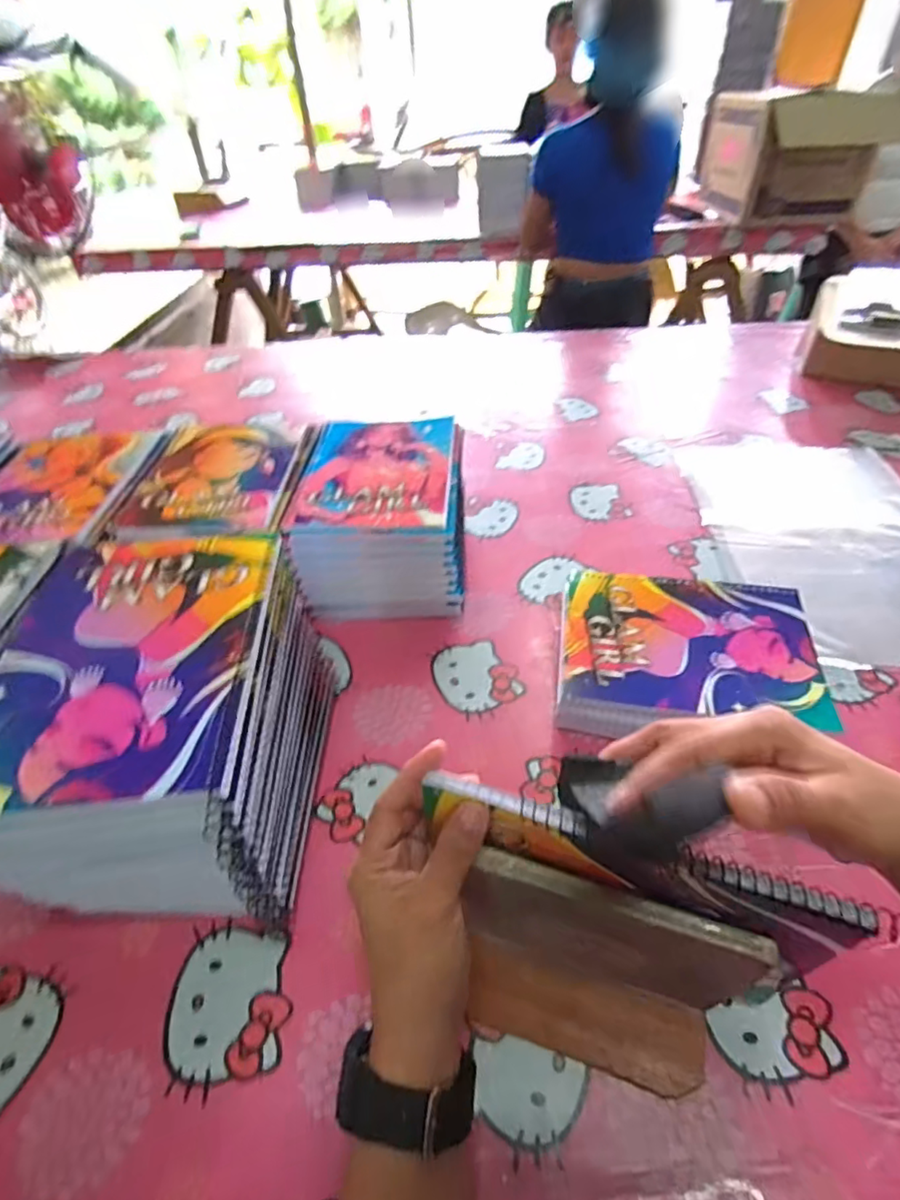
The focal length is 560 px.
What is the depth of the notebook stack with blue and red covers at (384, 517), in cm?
60.7
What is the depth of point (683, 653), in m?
0.447
